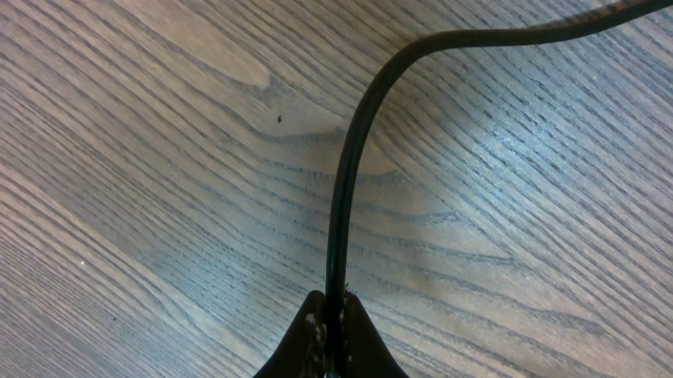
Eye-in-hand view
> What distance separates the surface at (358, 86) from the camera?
14.4 centimeters
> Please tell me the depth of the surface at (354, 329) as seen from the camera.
7.1 centimeters
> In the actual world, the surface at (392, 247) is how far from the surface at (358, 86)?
7.3 centimeters
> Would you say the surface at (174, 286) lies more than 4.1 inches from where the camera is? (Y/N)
Y
